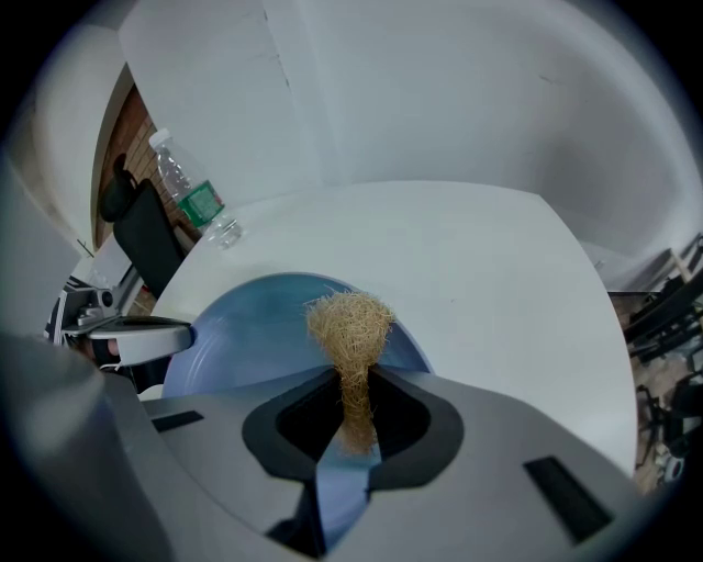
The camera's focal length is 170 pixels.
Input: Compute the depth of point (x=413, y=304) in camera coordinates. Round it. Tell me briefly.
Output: The scene depth at point (x=413, y=304) is 15 cm.
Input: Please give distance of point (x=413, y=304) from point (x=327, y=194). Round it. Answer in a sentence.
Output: A straight line from point (x=413, y=304) to point (x=327, y=194) would be 26 cm long.
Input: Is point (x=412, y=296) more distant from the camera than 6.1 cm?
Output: Yes.
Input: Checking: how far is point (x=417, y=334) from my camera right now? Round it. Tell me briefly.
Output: By my estimate, point (x=417, y=334) is 13 cm from the camera.
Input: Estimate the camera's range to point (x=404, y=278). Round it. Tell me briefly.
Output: The picture puts point (x=404, y=278) at a depth of 16 cm.
